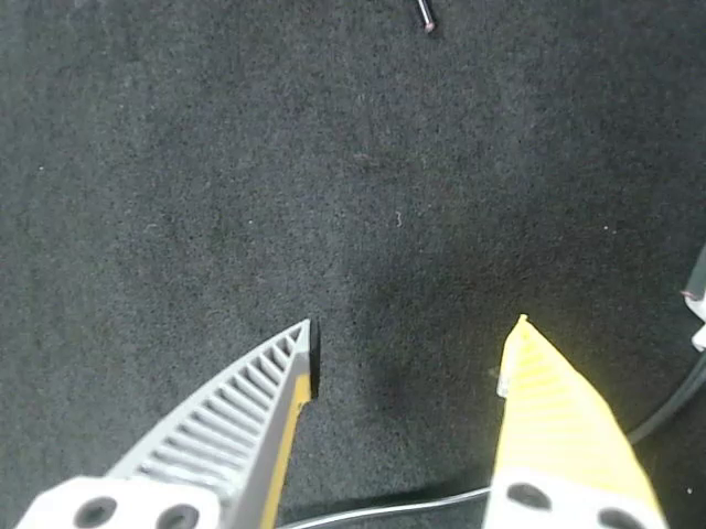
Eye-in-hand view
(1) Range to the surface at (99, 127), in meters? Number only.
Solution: 0.167
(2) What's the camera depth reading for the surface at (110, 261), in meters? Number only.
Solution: 0.164
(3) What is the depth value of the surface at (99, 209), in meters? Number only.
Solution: 0.166
